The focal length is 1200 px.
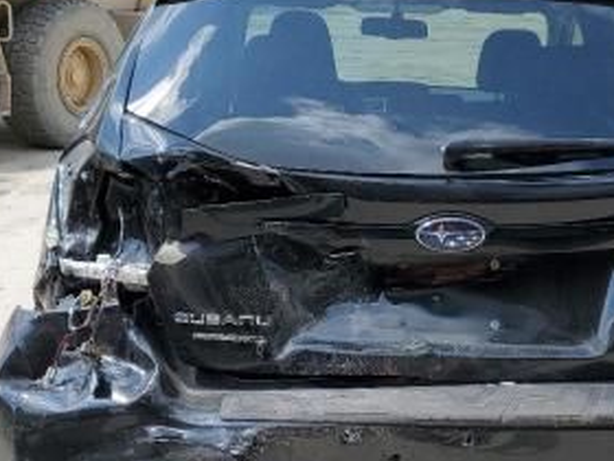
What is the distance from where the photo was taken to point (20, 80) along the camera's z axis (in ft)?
36.1

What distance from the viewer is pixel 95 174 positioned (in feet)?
9.24

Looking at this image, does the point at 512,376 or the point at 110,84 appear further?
the point at 110,84

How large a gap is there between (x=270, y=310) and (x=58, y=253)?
1.91 ft

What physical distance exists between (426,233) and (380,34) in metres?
0.83

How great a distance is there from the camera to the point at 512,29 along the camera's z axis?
3.03 metres

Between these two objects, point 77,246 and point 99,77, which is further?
point 99,77

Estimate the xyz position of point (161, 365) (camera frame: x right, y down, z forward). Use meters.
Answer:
(-0.31, 0.29, 2.62)

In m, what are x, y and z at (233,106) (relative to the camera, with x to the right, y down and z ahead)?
(-0.17, -0.29, 2.82)

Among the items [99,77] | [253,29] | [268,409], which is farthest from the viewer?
[99,77]

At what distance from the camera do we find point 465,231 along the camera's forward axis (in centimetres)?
256

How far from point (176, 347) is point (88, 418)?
0.24 m

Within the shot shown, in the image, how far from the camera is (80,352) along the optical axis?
8.75ft

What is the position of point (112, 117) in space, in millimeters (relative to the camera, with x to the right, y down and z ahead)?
(-453, -263, 2878)

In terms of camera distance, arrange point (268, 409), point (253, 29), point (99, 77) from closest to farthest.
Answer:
1. point (268, 409)
2. point (253, 29)
3. point (99, 77)

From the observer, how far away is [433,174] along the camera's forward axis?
8.58ft

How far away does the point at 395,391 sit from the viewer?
256 cm

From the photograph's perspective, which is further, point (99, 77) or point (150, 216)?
point (99, 77)

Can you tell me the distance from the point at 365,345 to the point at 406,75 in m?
0.80

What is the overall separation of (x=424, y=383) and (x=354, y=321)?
0.20 metres

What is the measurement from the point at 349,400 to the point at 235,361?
0.27 metres

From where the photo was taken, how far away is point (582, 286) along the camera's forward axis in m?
2.62

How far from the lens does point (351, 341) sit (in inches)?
102
